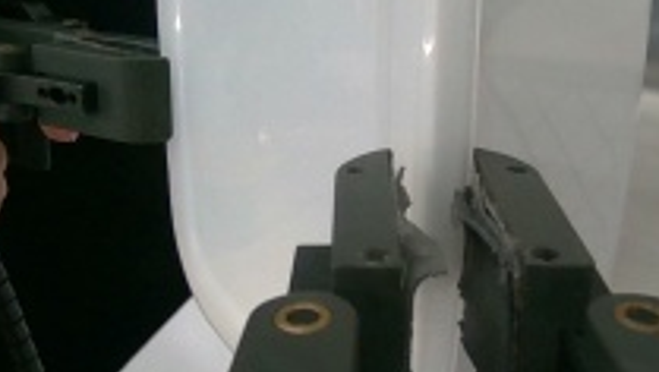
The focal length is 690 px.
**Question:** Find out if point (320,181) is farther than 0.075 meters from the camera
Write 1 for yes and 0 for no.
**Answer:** 1

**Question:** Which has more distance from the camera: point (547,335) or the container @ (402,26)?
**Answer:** the container @ (402,26)

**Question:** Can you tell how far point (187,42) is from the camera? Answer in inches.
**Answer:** 7.9 inches

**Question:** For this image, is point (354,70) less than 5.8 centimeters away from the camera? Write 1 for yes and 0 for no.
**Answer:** 0

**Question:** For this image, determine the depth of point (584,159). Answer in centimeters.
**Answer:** 14.8 centimeters

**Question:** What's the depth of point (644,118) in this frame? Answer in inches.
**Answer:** 17.3 inches

